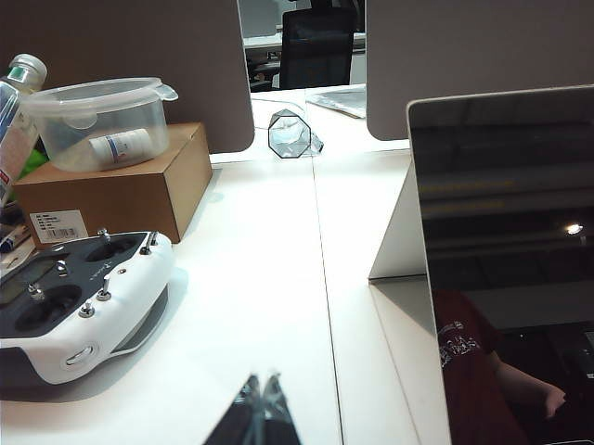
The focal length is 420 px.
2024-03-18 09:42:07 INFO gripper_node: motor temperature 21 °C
Q: What distance separates the point at (462, 262) from the bottle at (14, 103)? Give it in centimetres.
A: 54.2cm
Q: farther from camera: the white remote controller at (75, 307) or the bottle at (14, 103)?
A: the bottle
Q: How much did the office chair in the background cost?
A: The photo doesn't show what the chair cost, so I can't tell.
Q: What's the length of the vector from the white remote controller at (75, 307) to the brown cardboard box at (122, 185)? Give it in centimetres.
A: 20.0cm
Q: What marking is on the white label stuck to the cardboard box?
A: A barcode and small printed text.
Q: Estimate the camera's range to the brown cardboard box at (122, 185). Give it in centimetres.
A: 48.2cm
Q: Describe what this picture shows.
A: A white desk holds a remote controller, a cardboard box with a clear plastic tub on top, and a dark glossy screen on the right, with grey panels and an office chair behind.
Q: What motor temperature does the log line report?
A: The log line reports a motor temperature of 21 °C.
